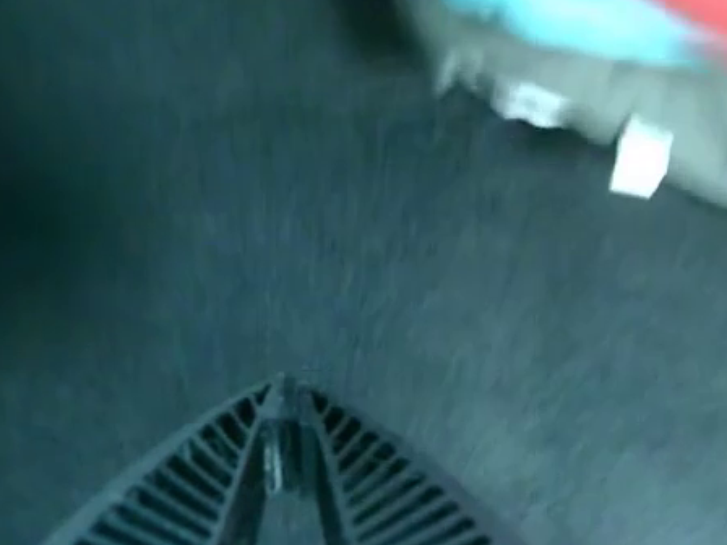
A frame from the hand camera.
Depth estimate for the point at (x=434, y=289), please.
approximately 24.8 cm
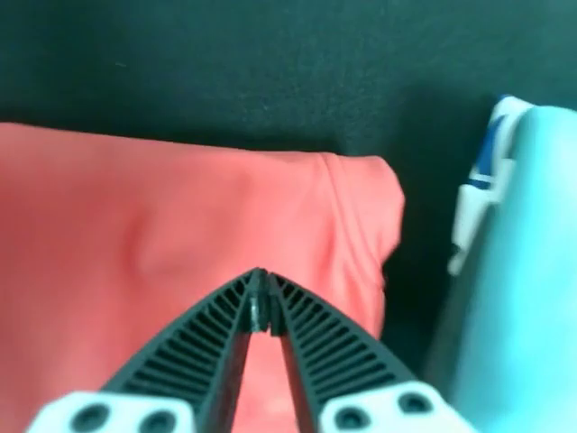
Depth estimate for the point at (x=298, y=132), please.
approximately 20.9 cm
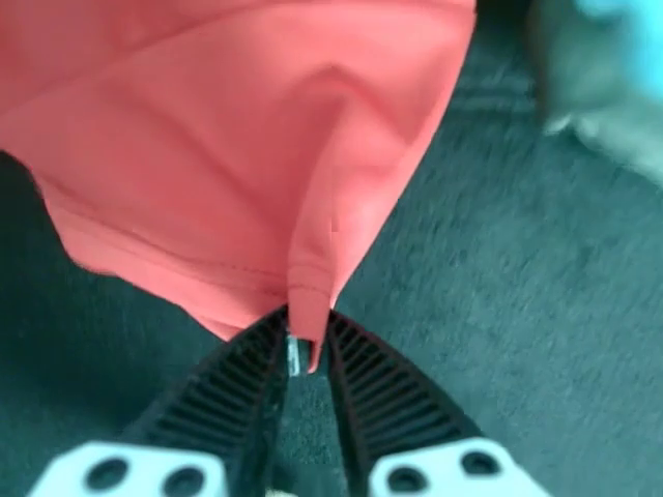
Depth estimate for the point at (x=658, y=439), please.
approximately 22.4 cm
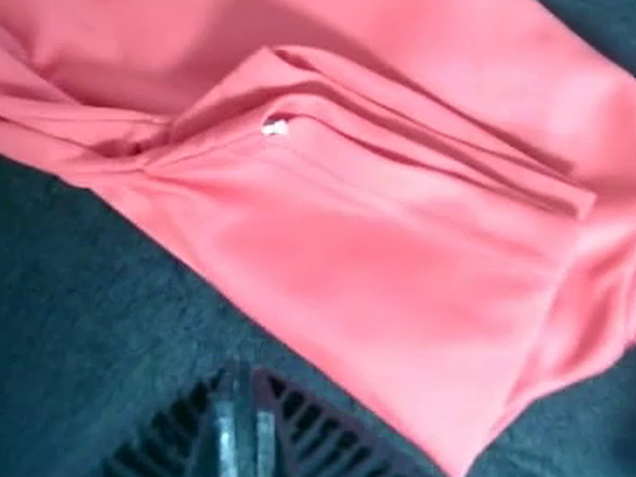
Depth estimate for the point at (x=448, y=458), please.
approximately 25.3 cm
